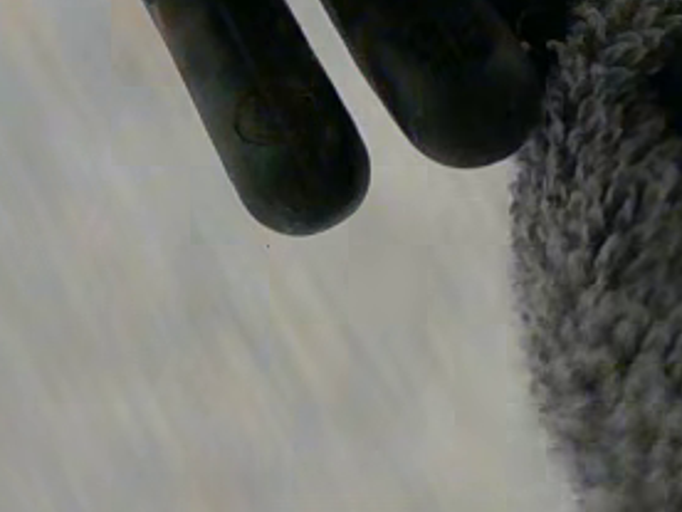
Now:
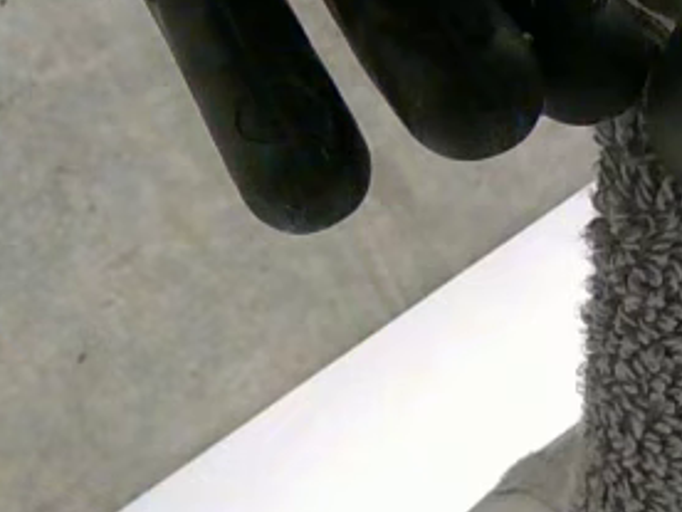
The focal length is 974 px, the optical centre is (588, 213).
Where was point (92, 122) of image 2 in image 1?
[498, 303]
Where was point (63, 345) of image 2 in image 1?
out of view
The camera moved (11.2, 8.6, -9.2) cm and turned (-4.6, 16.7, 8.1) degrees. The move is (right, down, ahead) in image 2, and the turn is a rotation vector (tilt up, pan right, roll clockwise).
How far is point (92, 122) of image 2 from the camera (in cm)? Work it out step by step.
Match in image 1: (498, 303)
Lens distortion: small
With the camera's turn undone = (498, 303) rotated by (4.6, -16.7, -8.1) degrees = (206, 261)
Parallax in y = 261 - 122 = 139 px
Pixels from centre = 261 - 213 = 48 px
Depth = (focal length * move down - pixels from centre * move ahead) / parallax = (974 * 8.6 - 48 * (-9.2)) / 139 = (8376.4 - (-441.6)) / 139 = 8818 / 139 = 63.4 cm
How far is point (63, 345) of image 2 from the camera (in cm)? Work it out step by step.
Match in image 1: out of view, so can't triangulate
Depth by eye ~ 61.7 cm
